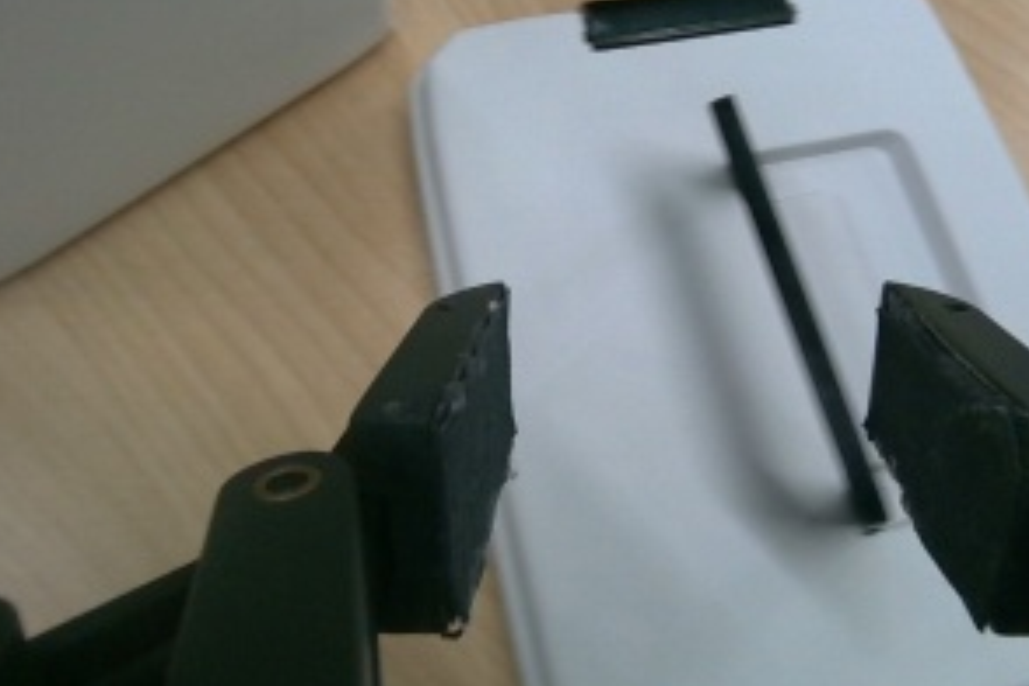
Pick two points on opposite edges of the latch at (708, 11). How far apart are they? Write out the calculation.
Real size ≈ 6.6 cm
Opposite edges: (587, 26), (785, 2)
Size in pixels = sqrt((785 - 587)^2 + (26 - 2)^2) = 199 px
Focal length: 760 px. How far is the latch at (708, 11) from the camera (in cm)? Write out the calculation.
Distance from the camera = focal length * real size / size in pixels = 760 * 6.6 / 199 = 25.2 cm
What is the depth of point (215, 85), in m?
0.205
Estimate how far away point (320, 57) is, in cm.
22.8
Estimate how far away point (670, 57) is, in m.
0.234
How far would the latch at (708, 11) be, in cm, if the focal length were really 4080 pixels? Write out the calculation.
Distance from the camera = focal length * real size / size in pixels = 4080 * 6.6 / 199 = 135.3 cm
